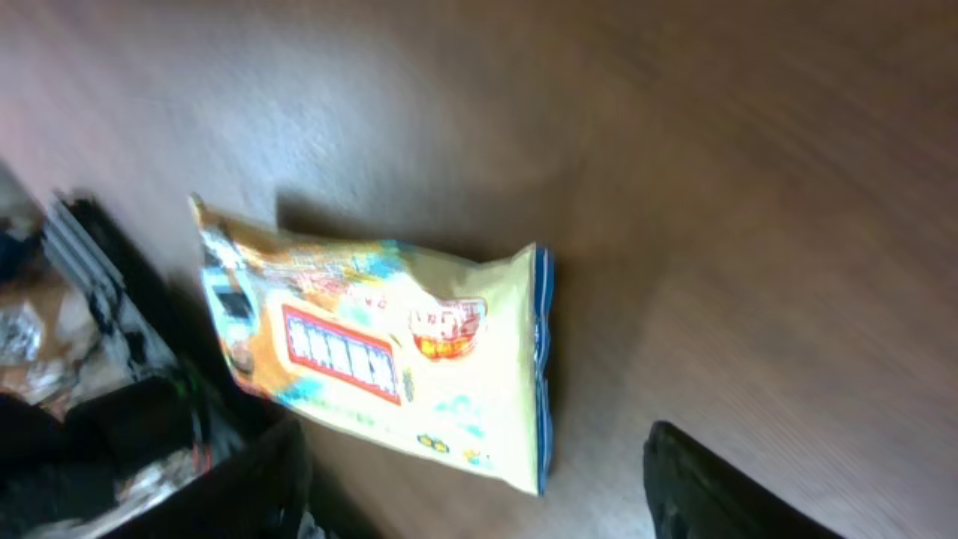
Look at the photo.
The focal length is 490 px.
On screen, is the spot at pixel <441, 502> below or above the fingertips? below
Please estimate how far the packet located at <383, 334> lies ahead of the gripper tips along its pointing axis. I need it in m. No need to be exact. approx. 0.14 metres
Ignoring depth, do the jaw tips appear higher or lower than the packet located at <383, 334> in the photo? lower
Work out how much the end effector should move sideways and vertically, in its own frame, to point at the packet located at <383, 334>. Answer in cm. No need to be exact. 5 centimetres left / 6 centimetres down
